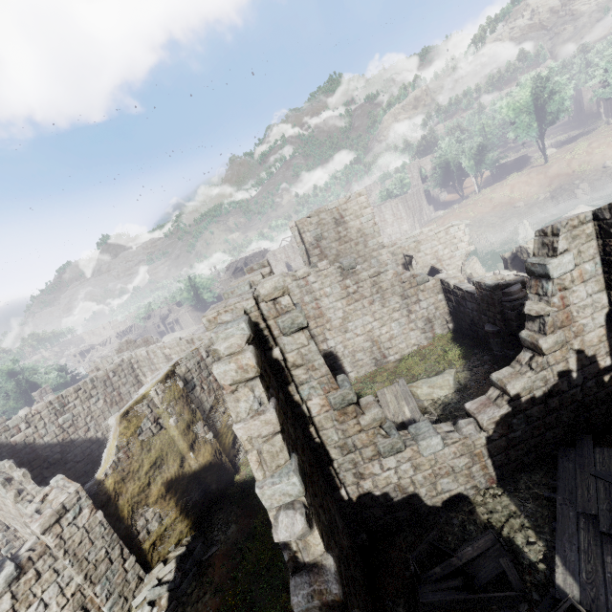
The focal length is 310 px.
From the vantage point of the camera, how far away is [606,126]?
44.5 m

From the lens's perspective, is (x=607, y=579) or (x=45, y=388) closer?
(x=607, y=579)

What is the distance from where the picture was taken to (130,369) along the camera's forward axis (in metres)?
21.7

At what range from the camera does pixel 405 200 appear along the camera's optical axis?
159ft

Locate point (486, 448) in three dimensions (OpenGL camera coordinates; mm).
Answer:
(5099, -4044, -8656)

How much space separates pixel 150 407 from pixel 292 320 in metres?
8.71

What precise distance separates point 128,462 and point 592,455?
14680 mm

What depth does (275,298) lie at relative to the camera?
7.39m

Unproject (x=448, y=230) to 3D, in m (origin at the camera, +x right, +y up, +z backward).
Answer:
(10.14, 5.32, -21.70)

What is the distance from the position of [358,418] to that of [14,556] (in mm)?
10701

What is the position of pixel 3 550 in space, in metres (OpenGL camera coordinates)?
(-14.43, -11.65, -14.59)

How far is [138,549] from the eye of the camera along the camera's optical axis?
36.1 feet

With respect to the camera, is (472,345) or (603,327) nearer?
(603,327)

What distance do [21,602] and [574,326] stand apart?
16807 millimetres

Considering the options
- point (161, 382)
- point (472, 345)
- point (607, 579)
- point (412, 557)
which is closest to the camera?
point (607, 579)

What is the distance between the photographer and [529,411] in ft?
28.1

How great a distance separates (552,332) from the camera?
26.7ft

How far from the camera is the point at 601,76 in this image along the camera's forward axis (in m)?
41.6

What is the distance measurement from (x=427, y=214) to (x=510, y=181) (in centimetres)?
1384

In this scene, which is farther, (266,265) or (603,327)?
(266,265)

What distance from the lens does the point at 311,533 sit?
498cm

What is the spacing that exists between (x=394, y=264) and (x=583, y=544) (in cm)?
1789

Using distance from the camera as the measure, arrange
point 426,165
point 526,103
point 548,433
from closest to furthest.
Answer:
point 548,433
point 526,103
point 426,165
